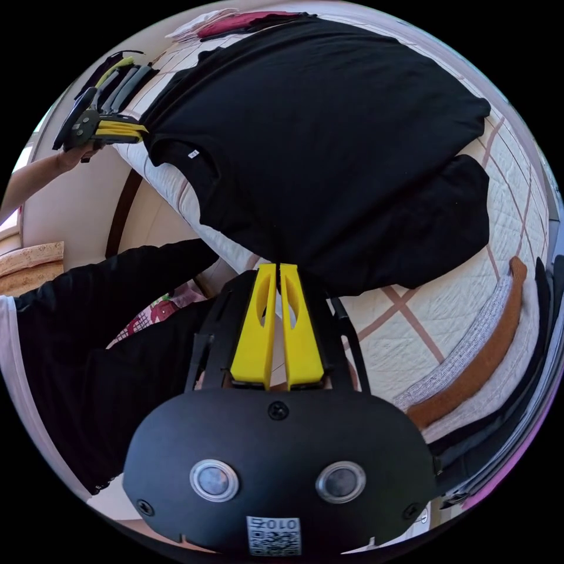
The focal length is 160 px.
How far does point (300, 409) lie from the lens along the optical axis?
0.045 meters

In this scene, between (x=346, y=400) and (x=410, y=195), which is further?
(x=410, y=195)

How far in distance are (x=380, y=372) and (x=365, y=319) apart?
0.395ft

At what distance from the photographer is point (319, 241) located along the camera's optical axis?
21.9cm

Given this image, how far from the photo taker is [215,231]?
0.295 m

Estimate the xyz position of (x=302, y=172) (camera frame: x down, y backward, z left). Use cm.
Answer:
(-16.4, -20.0, -2.9)

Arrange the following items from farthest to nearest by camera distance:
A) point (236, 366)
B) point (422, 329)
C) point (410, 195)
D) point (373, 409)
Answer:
1. point (422, 329)
2. point (410, 195)
3. point (236, 366)
4. point (373, 409)

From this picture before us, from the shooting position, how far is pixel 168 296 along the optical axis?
2.318 ft

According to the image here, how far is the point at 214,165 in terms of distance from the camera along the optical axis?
0.740 feet

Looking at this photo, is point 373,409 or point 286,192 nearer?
point 373,409

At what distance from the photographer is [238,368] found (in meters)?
0.062

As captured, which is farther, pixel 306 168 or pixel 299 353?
pixel 306 168

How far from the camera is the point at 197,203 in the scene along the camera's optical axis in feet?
0.910

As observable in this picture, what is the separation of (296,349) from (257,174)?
0.832 feet

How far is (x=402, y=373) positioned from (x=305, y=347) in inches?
12.50

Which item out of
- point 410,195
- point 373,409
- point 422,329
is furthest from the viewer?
point 422,329

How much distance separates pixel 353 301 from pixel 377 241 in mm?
103

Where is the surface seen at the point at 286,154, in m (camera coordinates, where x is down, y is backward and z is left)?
(-0.196, -0.196, -0.006)

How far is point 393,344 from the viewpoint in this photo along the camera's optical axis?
0.801 feet

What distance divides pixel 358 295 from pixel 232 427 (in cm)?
25.2

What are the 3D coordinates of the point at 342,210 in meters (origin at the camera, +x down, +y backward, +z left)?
(-0.103, -0.197, -0.079)

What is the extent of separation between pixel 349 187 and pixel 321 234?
0.077 meters

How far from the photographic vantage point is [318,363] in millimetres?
65
